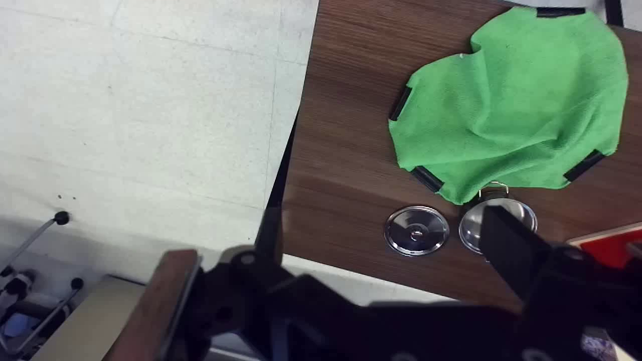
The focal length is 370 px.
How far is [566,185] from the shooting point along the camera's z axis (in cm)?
50.8

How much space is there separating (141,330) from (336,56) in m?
0.434

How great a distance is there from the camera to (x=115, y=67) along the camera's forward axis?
128.3cm

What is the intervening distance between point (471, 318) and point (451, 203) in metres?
0.487

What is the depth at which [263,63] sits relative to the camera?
117.9cm

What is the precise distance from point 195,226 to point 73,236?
2.219 ft

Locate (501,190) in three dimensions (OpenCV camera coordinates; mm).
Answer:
(254, 12, 523)

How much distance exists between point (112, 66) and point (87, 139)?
1.190 feet

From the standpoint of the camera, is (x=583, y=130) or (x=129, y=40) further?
(x=129, y=40)

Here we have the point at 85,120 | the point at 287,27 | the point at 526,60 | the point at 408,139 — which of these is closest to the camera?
the point at 526,60

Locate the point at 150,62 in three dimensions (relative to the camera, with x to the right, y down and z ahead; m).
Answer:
(-0.583, -0.406, 1.247)

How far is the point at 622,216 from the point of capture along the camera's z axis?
517mm

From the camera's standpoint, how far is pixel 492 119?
46.2cm

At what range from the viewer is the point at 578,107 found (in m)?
0.430

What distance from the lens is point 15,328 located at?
6.174 ft

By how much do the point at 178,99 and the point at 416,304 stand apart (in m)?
1.355

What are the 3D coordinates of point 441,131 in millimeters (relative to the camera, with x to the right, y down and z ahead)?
(156, -66, 482)

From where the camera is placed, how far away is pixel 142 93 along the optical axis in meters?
1.314

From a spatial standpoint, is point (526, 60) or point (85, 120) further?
point (85, 120)

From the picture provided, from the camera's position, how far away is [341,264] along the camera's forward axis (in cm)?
63.5

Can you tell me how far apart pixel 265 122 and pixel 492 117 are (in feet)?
3.056

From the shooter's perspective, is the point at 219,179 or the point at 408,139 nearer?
the point at 408,139

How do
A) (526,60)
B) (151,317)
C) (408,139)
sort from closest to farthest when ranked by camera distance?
1. (151,317)
2. (526,60)
3. (408,139)
